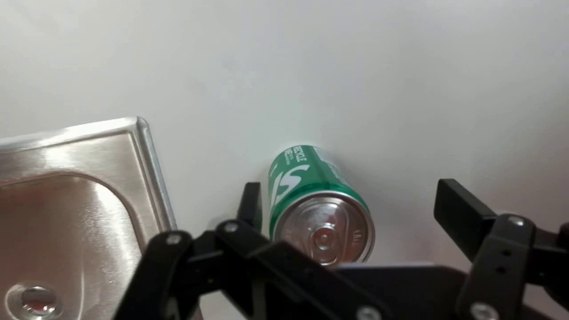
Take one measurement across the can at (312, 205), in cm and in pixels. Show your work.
Real span ≈ 5.5 cm
Edges: (270, 206), (367, 205)
Span in the image = sqrt((367 - 270)^2 + (206 - 205)^2) = 97 px
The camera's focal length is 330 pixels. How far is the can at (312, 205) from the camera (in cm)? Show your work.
Depth = focal length * real span / span in the image = 330 * 5.5 / 97 = 18.7 cm
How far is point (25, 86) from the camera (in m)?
0.244
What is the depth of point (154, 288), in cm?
8.7
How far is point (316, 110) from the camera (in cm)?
26.3
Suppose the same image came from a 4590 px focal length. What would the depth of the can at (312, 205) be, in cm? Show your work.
Depth = focal length * real span / span in the image = 4590 * 5.5 / 97 = 260.3 cm
